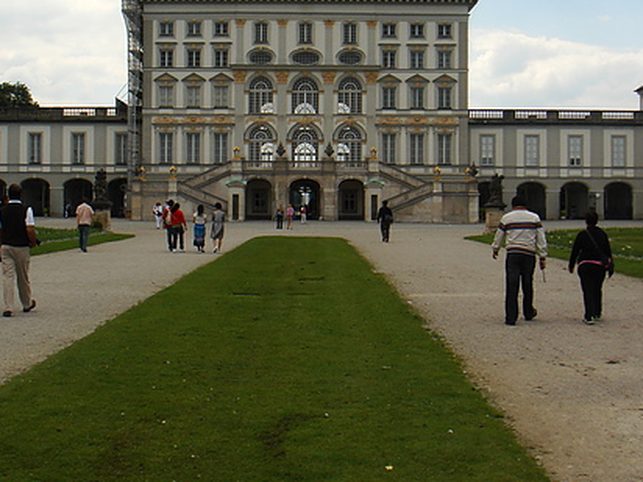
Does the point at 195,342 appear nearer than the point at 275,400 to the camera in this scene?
No

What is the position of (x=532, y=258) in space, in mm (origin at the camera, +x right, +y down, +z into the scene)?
(3028, 244, 13237)

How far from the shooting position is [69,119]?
7327cm

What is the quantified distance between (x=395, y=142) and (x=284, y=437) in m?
66.1

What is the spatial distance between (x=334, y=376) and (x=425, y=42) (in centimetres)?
6618

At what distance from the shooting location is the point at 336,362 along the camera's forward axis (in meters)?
9.56

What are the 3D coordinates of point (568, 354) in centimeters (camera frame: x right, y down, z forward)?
(284, 131, 1065)

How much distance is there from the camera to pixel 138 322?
40.7ft

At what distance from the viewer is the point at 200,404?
7595mm

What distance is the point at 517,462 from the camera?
20.1ft

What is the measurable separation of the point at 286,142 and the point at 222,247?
127 ft

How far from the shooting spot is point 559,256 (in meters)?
28.4

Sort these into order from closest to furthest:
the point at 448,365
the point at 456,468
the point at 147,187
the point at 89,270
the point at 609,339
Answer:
the point at 456,468 → the point at 448,365 → the point at 609,339 → the point at 89,270 → the point at 147,187

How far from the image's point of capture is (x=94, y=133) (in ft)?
241

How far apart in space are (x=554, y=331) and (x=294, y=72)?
6053cm

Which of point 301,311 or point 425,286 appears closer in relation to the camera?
point 301,311

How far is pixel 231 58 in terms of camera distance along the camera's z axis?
7150cm

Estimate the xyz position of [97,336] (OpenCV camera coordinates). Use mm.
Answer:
(-2752, 1169, 11189)

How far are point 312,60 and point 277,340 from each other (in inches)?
2478

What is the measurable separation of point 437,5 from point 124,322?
210 feet

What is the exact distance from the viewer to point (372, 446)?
6.40 m

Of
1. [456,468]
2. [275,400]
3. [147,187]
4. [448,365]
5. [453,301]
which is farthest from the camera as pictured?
[147,187]

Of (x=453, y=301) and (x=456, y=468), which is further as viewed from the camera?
(x=453, y=301)
